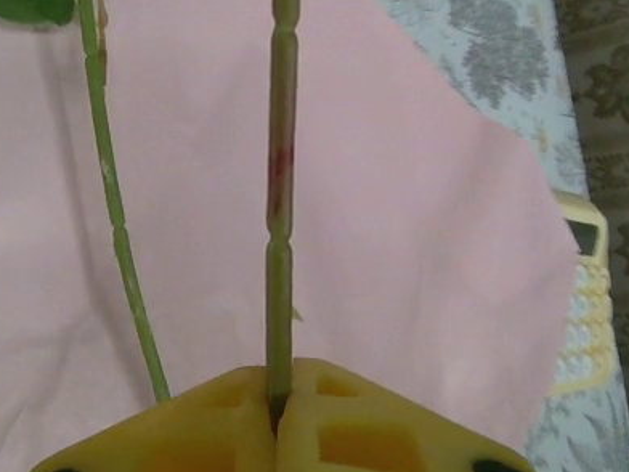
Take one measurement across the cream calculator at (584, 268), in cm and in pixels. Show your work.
True span ≈ 12.5 cm
Opposite edges: (583, 389), (586, 200)
Apparent span = √((586 − 583)² + (389 − 200)²) = 189 px
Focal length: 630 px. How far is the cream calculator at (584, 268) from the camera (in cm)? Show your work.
Distance from the camera = focal length × true span / apparent span = 630 × 12.5 / 189 = 41.7 cm
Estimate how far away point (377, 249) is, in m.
0.310
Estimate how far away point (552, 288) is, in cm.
37.6
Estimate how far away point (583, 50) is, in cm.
54.8
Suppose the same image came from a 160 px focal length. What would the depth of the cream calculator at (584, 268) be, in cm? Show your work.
Distance from the camera = focal length × true span / apparent span = 160 × 12.5 / 189 = 10.6 cm
